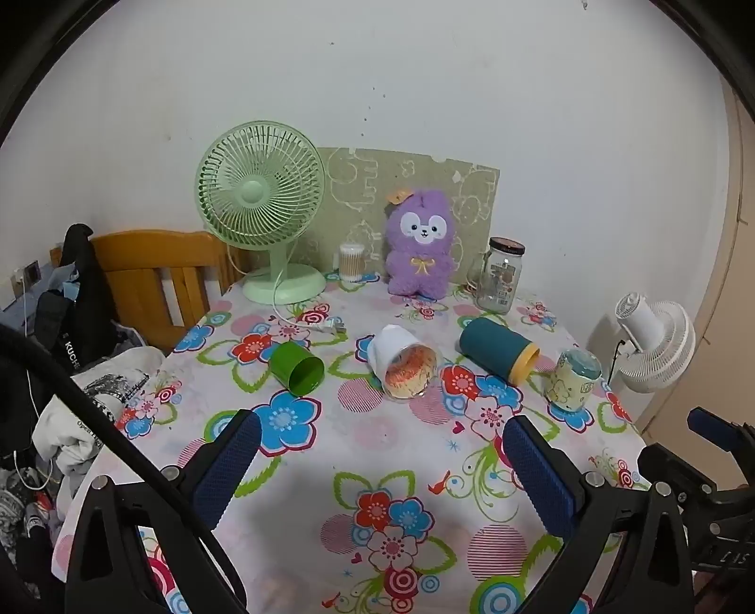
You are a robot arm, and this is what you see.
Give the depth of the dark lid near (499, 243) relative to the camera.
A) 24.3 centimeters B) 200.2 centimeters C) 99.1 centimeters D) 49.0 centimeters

D

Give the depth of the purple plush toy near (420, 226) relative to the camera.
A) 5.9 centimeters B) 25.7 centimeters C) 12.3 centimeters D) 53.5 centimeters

D

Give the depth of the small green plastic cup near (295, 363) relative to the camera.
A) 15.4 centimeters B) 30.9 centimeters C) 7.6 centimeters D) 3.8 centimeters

B

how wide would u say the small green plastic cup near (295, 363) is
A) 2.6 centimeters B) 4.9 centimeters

B

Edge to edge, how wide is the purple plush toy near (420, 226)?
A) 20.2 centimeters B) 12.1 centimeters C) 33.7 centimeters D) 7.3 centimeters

B

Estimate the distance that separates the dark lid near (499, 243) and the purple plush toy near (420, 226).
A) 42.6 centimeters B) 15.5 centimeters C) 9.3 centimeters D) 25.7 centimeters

B

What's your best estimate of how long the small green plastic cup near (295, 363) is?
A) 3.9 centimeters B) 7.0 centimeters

B

